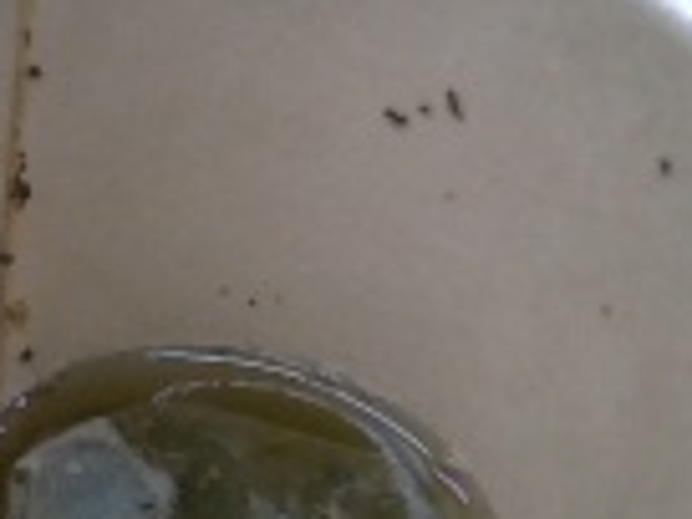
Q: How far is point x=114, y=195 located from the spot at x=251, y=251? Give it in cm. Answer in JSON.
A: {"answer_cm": 1.5}
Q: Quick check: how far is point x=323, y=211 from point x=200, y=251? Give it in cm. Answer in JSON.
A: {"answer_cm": 1.4}
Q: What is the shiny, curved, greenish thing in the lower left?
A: It looks like a round, glassy object with a shiny rim and a greenish-brown inside, possibly a bowl or dish.
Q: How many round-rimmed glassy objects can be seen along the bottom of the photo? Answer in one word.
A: One
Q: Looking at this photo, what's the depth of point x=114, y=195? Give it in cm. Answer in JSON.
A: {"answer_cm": 10.5}
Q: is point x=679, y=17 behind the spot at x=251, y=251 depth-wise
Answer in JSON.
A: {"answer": false}
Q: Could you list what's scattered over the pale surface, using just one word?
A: Specks
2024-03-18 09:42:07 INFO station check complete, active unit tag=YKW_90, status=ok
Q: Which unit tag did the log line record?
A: The tag is YKW_90
